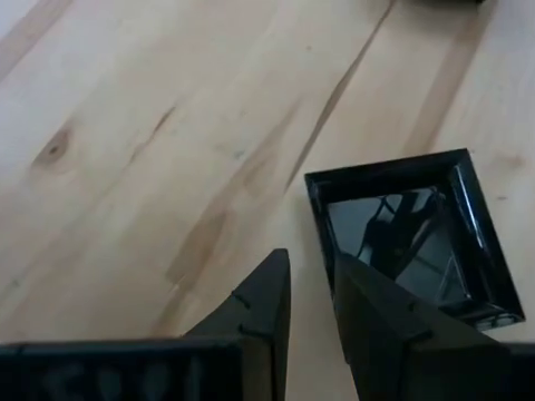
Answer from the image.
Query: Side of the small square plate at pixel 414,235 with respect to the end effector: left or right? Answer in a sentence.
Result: Relative to the gripper, the small square plate at pixel 414,235 is on the right.
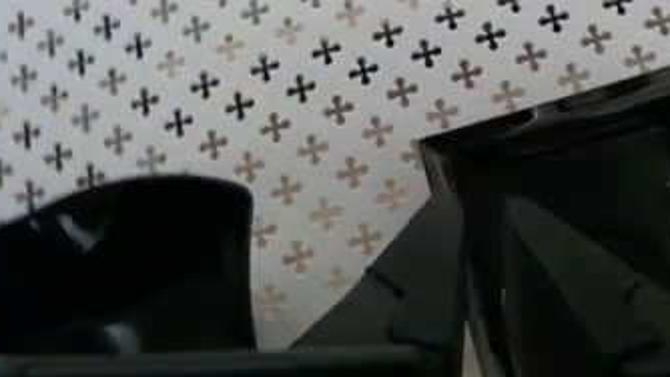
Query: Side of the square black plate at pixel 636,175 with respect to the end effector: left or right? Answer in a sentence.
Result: Relative to the gripper, the square black plate at pixel 636,175 is on the right.
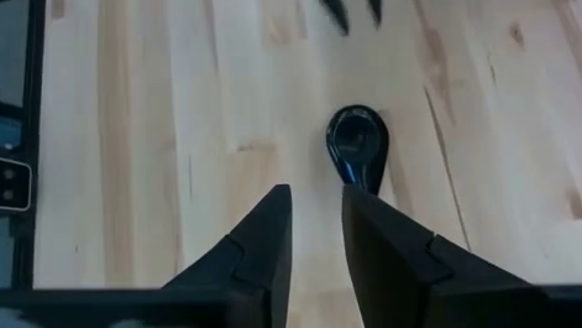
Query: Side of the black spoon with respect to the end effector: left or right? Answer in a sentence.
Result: Relative to the gripper, the black spoon is on the right.
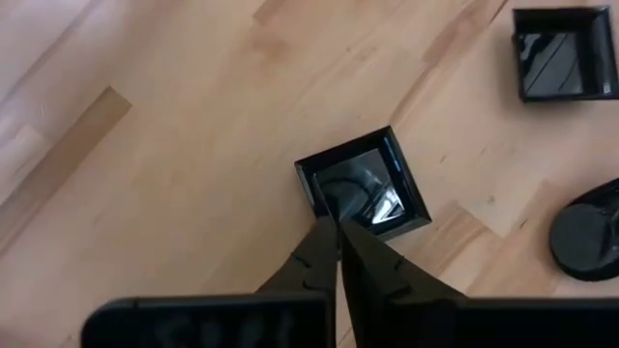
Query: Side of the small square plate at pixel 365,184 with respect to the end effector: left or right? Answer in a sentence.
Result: Relative to the gripper, the small square plate at pixel 365,184 is on the right.
